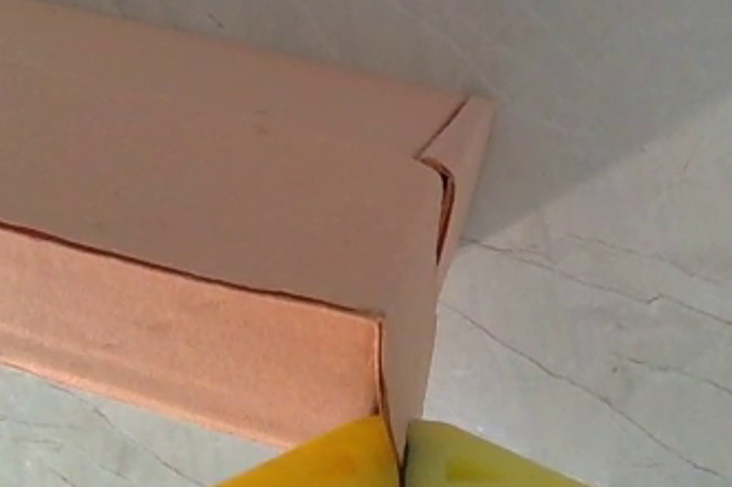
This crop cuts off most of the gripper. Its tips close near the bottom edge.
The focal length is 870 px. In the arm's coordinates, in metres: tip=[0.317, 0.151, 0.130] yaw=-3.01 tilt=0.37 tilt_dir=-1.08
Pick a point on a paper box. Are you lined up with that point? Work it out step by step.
Paper box: pixel (91, 184)
Where the gripper would land: (463, 236)
Error right in the image ≈ -0.042 m
Error up in the image ≈ 0.028 m
Image right, in the arm's axes = (cos(yaw), sin(yaw)) = (cos(-3.01), sin(-3.01)) = (-0.991, -0.131)
Image up, in the arm's axes = (-sin(yaw), cos(yaw)) = (0.131, -0.991)
Move = error right × image right + error up × image up = -0.042 × (-0.991, -0.131) + 0.028 × (0.131, -0.991) = (0.045, -0.022) m
Goal = tip + move = (0.317, 0.151) + (0.045, -0.022) = (0.362, 0.129) m
Distance to move = √(0.045² + (-0.022)²) = 0.050 m
Lined up (within 0.02 m)? 0.050 ≥ 0.02, so no
